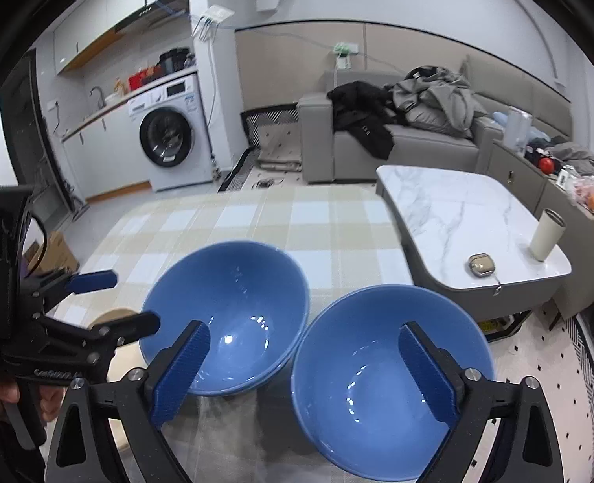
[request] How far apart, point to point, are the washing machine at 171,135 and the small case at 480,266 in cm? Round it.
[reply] about 211 cm
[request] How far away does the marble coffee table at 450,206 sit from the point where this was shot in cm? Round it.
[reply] about 66 cm
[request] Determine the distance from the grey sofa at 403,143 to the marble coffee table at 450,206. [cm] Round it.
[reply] about 86 cm
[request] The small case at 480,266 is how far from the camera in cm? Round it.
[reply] about 43 cm
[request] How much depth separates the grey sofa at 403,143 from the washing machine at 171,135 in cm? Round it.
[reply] about 32 cm
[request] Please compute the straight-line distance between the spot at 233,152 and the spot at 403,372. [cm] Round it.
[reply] about 194 cm
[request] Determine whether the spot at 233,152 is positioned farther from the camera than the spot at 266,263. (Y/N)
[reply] Y
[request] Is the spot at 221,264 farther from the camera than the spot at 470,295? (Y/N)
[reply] N
